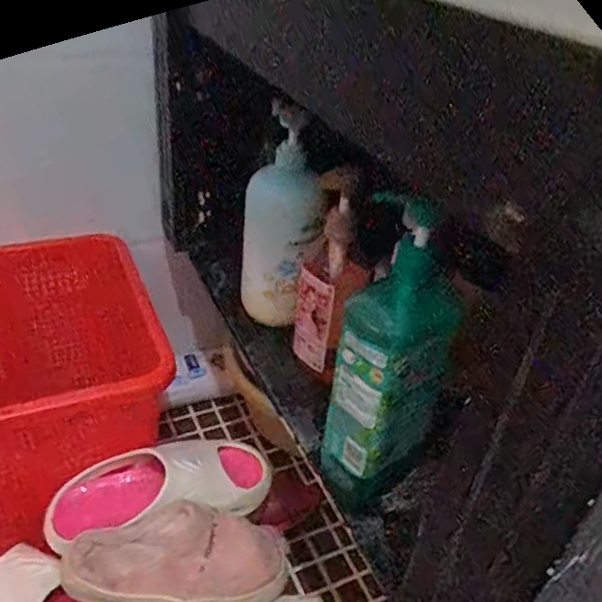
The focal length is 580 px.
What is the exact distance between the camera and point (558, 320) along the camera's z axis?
491 mm

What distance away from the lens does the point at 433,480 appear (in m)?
0.524

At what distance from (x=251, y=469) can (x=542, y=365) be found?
15.62 inches

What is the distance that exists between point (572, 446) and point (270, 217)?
1.349 feet

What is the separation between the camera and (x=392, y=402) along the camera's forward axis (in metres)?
0.478

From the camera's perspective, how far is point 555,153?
1.400 feet

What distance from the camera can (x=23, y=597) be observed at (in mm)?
651

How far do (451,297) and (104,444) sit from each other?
482 mm

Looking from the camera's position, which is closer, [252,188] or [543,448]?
[543,448]

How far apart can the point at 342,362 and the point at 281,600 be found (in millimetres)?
333

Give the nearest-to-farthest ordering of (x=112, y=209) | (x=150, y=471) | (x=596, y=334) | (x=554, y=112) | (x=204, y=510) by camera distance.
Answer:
(x=554, y=112) → (x=596, y=334) → (x=204, y=510) → (x=150, y=471) → (x=112, y=209)

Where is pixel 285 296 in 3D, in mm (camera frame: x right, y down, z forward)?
(-19, -5, 735)

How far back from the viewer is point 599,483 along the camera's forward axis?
1.772ft

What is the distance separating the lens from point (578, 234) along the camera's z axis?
461mm

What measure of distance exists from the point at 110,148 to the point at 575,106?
455 millimetres

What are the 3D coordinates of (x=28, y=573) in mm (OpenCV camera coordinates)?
(-312, 312, 669)

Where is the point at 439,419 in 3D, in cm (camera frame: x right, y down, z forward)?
(11.9, 10.2, 50.2)

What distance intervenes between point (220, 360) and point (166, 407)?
0.455 ft

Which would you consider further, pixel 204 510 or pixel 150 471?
pixel 150 471

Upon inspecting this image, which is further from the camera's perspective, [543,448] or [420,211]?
[543,448]

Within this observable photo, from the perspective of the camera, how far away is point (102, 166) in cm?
69.1

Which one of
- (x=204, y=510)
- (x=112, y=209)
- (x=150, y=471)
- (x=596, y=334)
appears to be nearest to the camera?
(x=596, y=334)

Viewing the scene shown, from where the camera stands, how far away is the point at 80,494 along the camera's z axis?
2.420 feet
